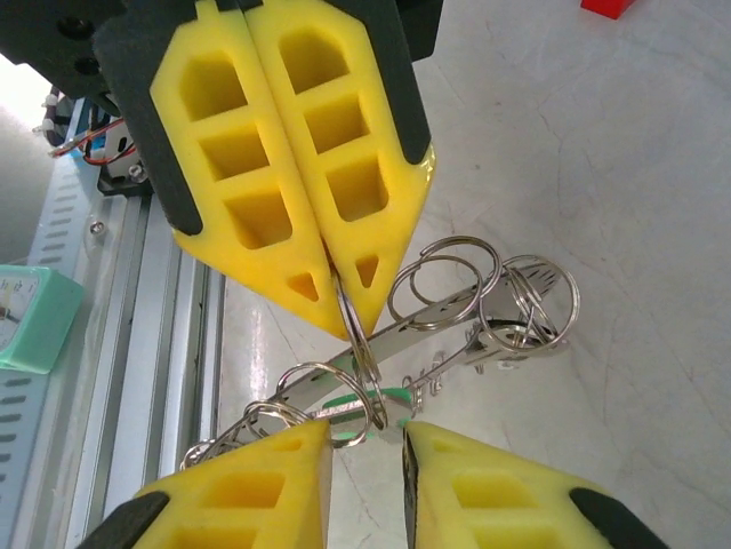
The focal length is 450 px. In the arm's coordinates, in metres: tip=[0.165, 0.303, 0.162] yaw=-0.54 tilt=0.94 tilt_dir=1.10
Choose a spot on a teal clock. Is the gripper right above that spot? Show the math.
Teal clock: pixel (39, 300)
Going straight down, the gripper lands at: (392, 482)
Gap right in the picture ≈ -0.206 m
Gap up in the picture ≈ 0.098 m
Picture right, in the arm's axes = (cos(yaw), sin(yaw)) = (cos(-0.54), sin(-0.54)) = (0.858, -0.514)
Picture up, in the arm's axes = (-sin(yaw), cos(yaw)) = (0.514, 0.858)
Move = gap right × picture right + gap up × picture up = -0.206 × (0.858, -0.514) + 0.098 × (0.514, 0.858) = (-0.126, 0.190) m
Goal = tip + move = (0.165, 0.303) + (-0.126, 0.190) = (0.039, 0.493) m
Distance to move = √((-0.126)² + 0.190²) = 0.228 m
Lined up (within 0.02 m)? 0.228 ≥ 0.02, so no
